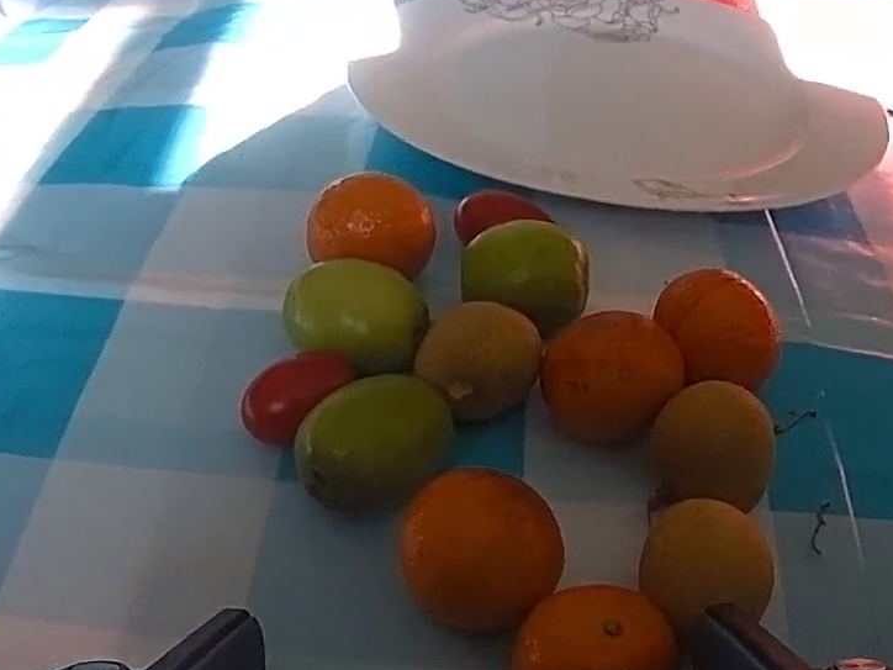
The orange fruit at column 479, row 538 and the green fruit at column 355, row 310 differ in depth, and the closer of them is the orange fruit.
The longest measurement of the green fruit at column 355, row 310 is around thirty-five millimetres.
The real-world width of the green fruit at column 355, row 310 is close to twenty-four millimetres.
